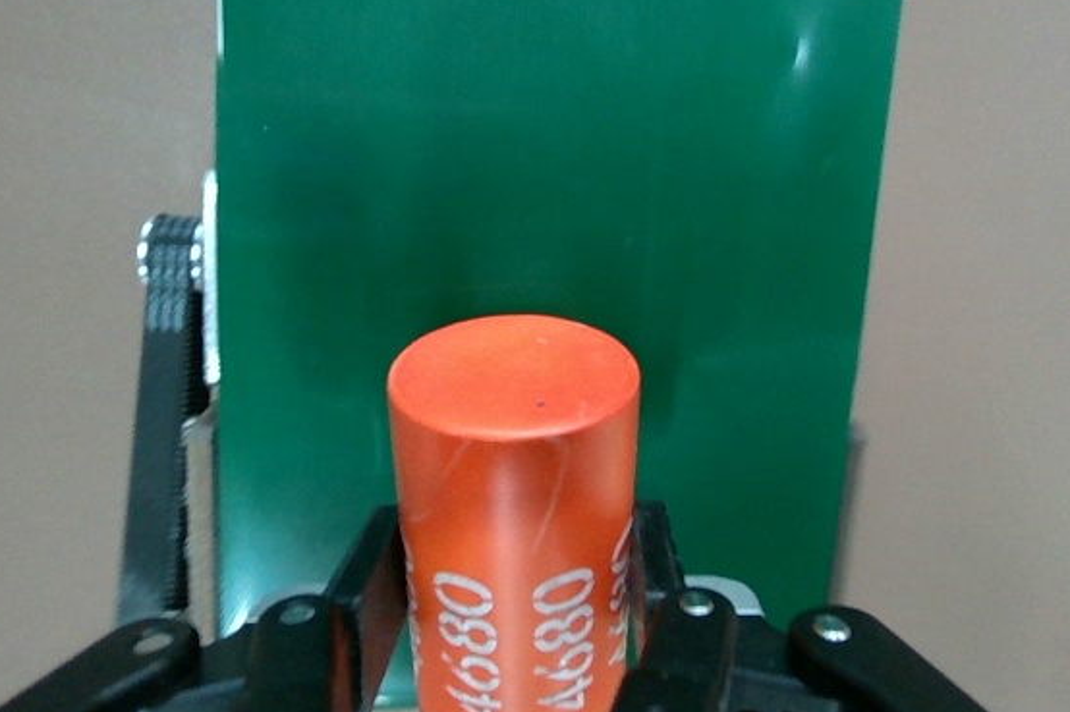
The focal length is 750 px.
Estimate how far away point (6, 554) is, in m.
0.23
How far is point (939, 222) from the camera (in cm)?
25.7
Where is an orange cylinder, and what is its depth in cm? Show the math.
Position in the image: (514, 406)
Edge pixels: (402, 515), (630, 515)
Span in the image = 630 - 402 = 228 px
Physical span ≈ 4.1 cm
Depth = focal length × physical span / span in the image = 750 × 4.1 / 228 = 13.5 cm
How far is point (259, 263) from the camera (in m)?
0.16
